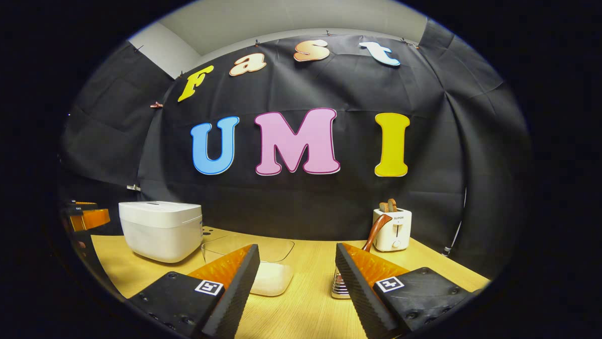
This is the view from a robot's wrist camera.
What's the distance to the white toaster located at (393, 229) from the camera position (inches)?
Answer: 17.7 in.
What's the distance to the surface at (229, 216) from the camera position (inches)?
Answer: 29.2 in.
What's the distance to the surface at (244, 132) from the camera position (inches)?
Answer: 27.3 in.
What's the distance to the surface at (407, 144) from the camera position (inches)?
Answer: 22.8 in.
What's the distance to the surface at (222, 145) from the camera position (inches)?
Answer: 27.6 in.
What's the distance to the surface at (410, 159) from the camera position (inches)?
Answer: 23.0 in.
